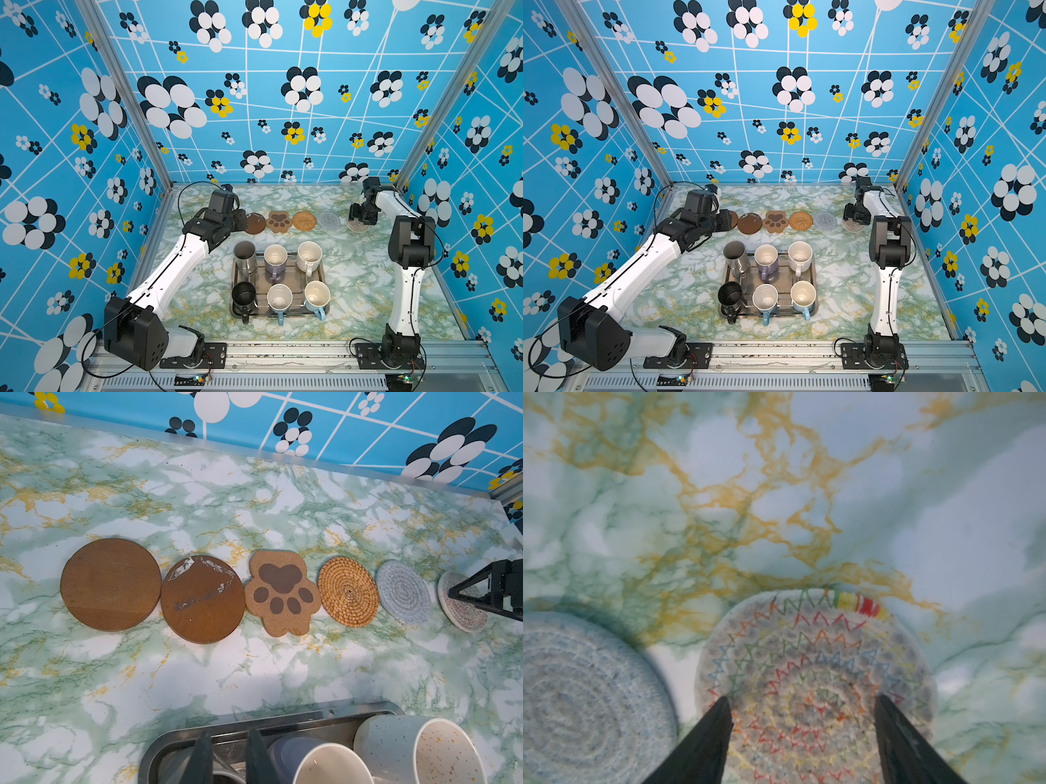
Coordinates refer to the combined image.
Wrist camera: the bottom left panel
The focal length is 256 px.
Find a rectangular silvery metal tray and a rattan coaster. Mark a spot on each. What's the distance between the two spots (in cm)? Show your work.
Rectangular silvery metal tray: at (282, 720), depth ≈ 30.6 cm
Rattan coaster: at (347, 591), depth ≈ 39.5 cm
Gap in the image plane ≈ 18.7 cm
Depth gap = 39.5 − 30.6 = 8.9 cm
Straight-line distance = √(gap in the image plane² + depth gap²) = √(18.7² + 8.9²) = 20.7 cm
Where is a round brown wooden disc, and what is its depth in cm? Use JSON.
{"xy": [111, 585], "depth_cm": 30.2}
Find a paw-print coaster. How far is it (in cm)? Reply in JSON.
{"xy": [282, 593], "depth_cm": 36.4}
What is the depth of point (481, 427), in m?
0.47
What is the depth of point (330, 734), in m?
0.33
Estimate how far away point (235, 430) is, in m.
0.45
